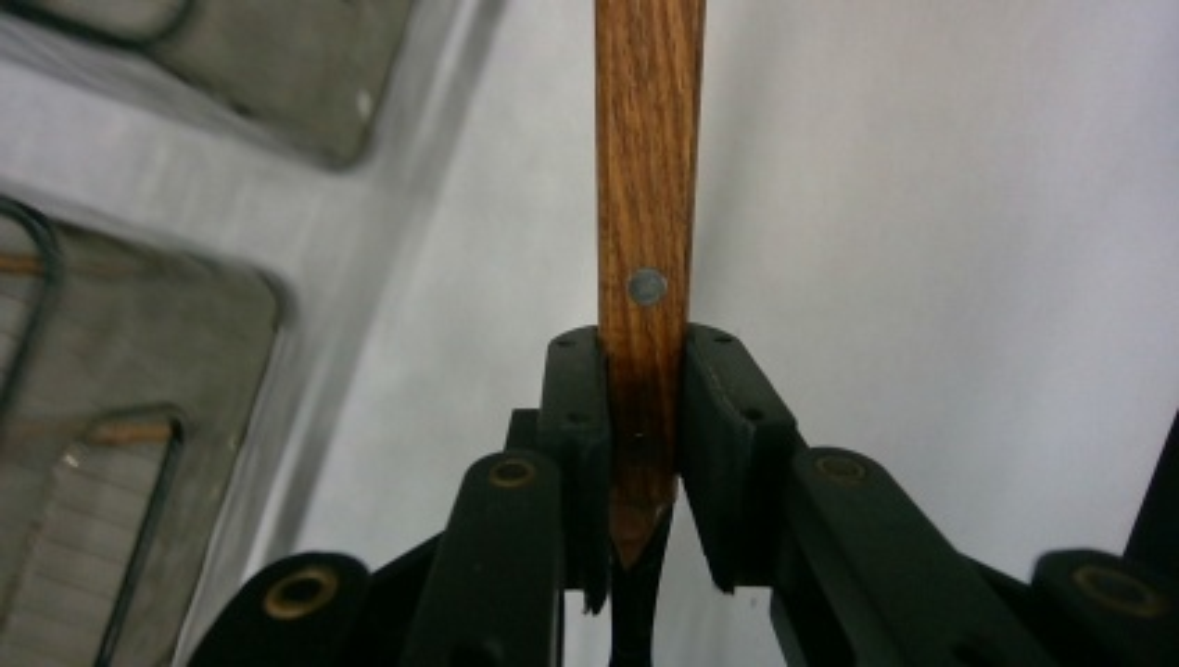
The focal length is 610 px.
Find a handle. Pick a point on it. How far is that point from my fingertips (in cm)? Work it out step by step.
Where the fingertips would meet: pixel (640, 373), depth ≈ 11.4 cm
Handle: pixel (646, 195), depth ≈ 7.8 cm
Forward = object depth - fingertip depth = 7.8 - 11.4 = -3.6 cm
Right of the fingertips ≈ -0.2 cm
Down from the fingertips ≈ -2.5 cm
Total distance = √(forward² + right² + down²) = √((-3.6)² + (-0.2)² + (-2.5)²) = 4.4 cm
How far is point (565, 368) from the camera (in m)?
0.086
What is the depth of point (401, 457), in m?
0.170
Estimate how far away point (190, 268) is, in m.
0.130
